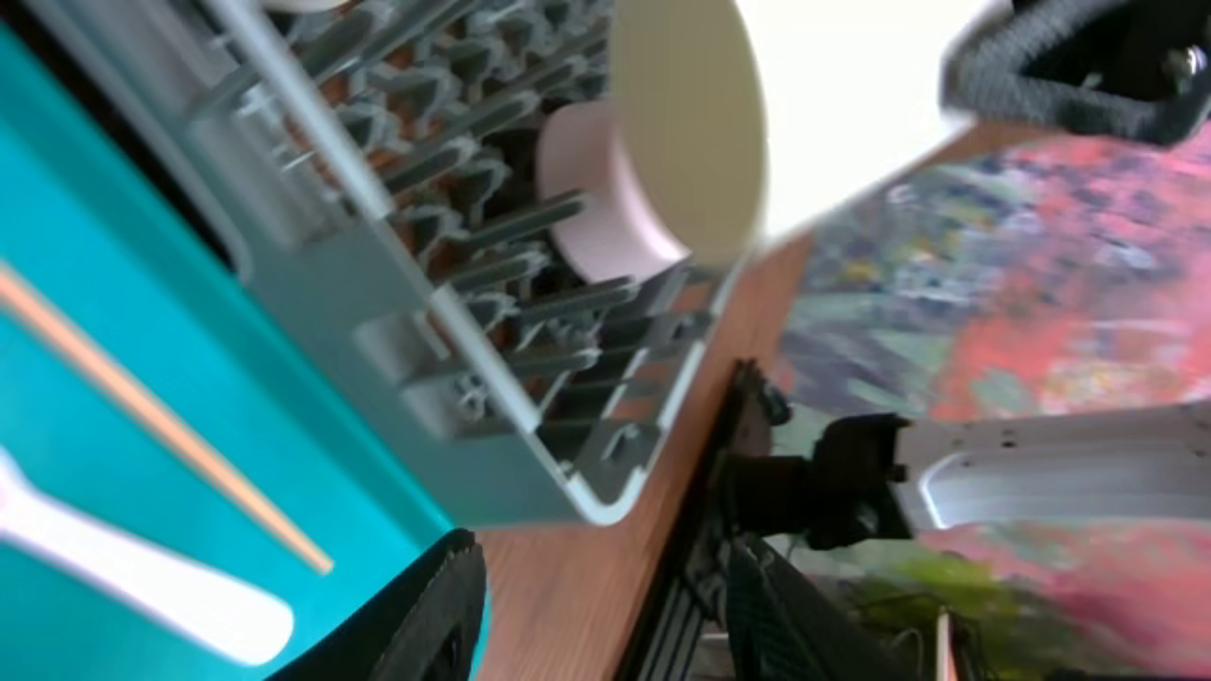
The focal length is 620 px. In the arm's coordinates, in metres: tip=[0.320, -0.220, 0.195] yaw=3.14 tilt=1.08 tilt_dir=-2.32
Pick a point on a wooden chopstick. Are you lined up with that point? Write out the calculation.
Wooden chopstick: at (31, 309)
Where the gripper would land, going straight down: (154, 519)
Gap right in the picture ~ -0.045 m
Gap up in the picture ~ 0.066 m
Picture right, in the arm's axes = (cos(yaw), sin(yaw)) = (cos(3.14), sin(3.14)) = (-1.000, 0.002)
Picture up, in the arm's axes = (-sin(yaw), cos(yaw)) = (-0.002, -1.000)
Move = gap right * picture right + gap up * picture up = -0.045 * (-1.000, 0.002) + 0.066 * (-0.002, -1.000) = (0.045, -0.066) m
Goal = tip + move = (0.320, -0.220) + (0.045, -0.066) = (0.365, -0.286) m
Length of the move = sqrt(0.045**2 + (-0.066)**2) = 0.080 m
Lined up (within 0.02 m)? 0.080 >= 0.02, so no
